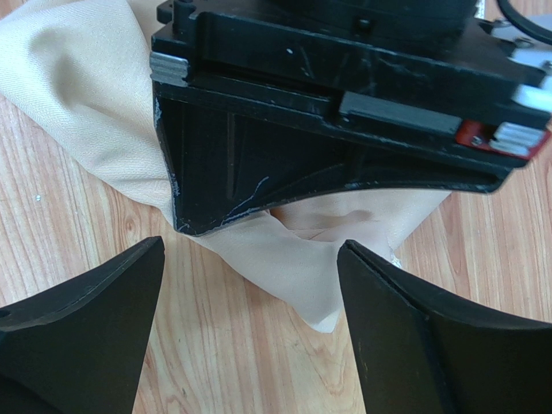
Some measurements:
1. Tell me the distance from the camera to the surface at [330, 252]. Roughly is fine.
~17 centimeters
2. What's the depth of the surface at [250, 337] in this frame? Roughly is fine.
~20 centimeters
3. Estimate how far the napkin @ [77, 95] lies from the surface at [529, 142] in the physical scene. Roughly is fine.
~16 centimeters
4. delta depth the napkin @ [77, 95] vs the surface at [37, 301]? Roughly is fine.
~7 centimeters
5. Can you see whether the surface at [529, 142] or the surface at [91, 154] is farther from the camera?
the surface at [91, 154]
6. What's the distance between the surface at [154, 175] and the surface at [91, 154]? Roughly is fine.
~3 centimeters
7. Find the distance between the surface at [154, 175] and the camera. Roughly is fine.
~17 centimeters
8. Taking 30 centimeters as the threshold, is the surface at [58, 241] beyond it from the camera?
no
